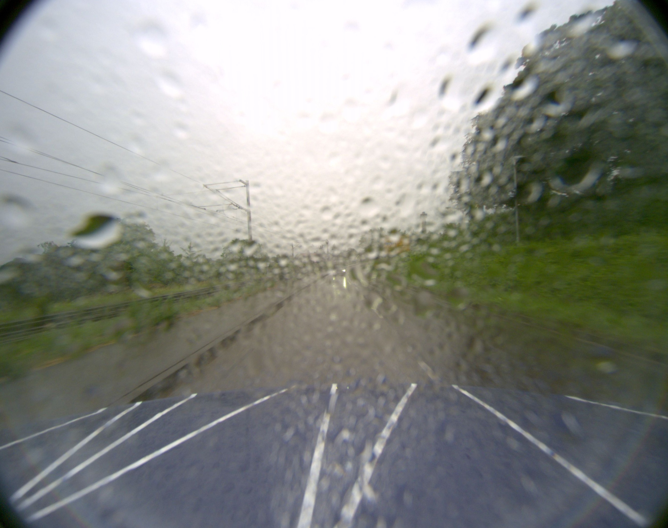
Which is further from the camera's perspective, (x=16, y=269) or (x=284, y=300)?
(x=16, y=269)

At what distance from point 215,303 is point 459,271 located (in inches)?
423

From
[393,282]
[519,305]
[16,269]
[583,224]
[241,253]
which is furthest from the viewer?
[241,253]

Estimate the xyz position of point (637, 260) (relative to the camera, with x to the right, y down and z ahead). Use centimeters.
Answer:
(723, -15, 561)

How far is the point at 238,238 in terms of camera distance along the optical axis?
221 feet

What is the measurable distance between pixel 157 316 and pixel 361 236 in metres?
56.9

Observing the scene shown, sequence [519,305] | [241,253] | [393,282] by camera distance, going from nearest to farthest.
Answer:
[519,305] → [393,282] → [241,253]

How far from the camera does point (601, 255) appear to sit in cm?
700

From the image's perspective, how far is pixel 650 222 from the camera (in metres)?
9.34

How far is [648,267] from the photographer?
5294 mm

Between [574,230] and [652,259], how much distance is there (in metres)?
8.92

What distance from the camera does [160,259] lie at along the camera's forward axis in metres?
31.9

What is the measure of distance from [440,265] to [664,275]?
10607mm

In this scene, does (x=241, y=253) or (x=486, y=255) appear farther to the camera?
(x=241, y=253)

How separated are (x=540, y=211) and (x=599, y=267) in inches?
600

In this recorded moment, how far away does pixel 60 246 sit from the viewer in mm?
33928

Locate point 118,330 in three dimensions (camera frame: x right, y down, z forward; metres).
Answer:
(-5.05, 1.48, 5.47)

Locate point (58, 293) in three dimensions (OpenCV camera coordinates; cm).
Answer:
(-3699, 355, 3134)

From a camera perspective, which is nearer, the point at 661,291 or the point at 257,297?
the point at 661,291

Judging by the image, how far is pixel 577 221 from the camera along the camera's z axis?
12.5m

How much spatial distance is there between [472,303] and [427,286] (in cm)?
466

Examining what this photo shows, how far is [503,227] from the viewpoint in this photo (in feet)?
60.8

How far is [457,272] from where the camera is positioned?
11385 millimetres
